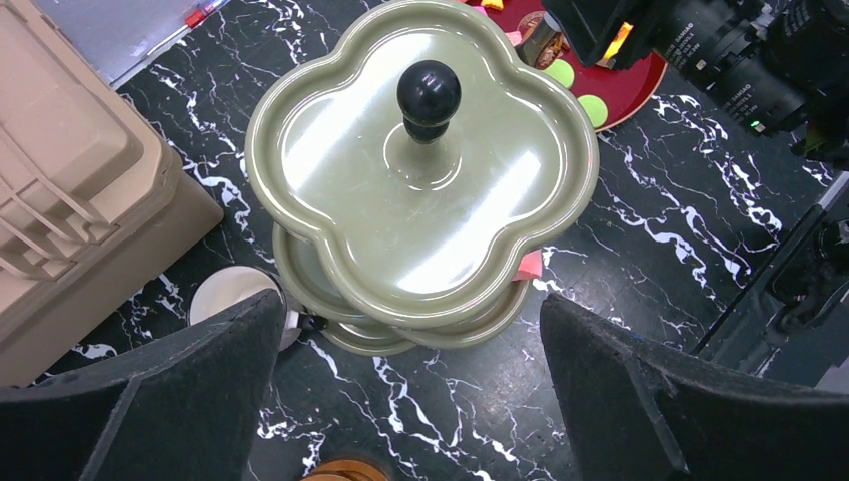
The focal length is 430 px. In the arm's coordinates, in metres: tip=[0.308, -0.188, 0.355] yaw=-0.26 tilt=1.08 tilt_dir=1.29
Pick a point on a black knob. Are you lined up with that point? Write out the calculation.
Black knob: pixel (429, 84)
Where the gripper would land if lowered vertically: (403, 309)
Gap right in the picture ~ 0.008 m
Gap up in the picture ~ 0.093 m
Picture right, in the arm's axes = (cos(yaw), sin(yaw)) = (cos(-0.26), sin(-0.26)) = (0.966, -0.257)
Picture up, in the arm's axes = (-sin(yaw), cos(yaw)) = (0.257, 0.966)
Move = gap right * picture right + gap up * picture up = 0.008 * (0.966, -0.257) + 0.093 * (0.257, 0.966) = (0.032, 0.088) m
Goal = tip + move = (0.308, -0.188) + (0.032, 0.088) = (0.340, -0.100) m
Length of the move = sqrt(0.032**2 + 0.088**2) = 0.094 m
Lined up (within 0.02 m)? 0.094 >= 0.02, so no
